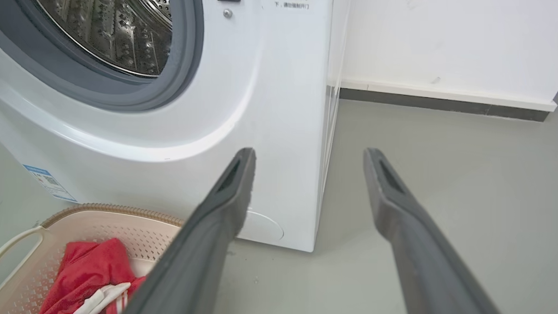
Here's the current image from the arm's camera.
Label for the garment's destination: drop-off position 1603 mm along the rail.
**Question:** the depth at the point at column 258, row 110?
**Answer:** Maybe 31.7 centimetres.

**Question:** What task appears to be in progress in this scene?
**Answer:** Doing laundry

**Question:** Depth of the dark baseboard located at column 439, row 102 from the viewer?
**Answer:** The depth is 85.2 centimetres.

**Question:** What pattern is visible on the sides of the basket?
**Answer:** The sides of the basket have a pattern of small holes.

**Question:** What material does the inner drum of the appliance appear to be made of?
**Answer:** The drum appears to be made of shiny metal.

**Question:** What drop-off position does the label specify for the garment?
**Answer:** 1603 mm

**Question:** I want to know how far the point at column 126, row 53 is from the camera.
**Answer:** Roughly 62.5 centimetres from the viewpoint.

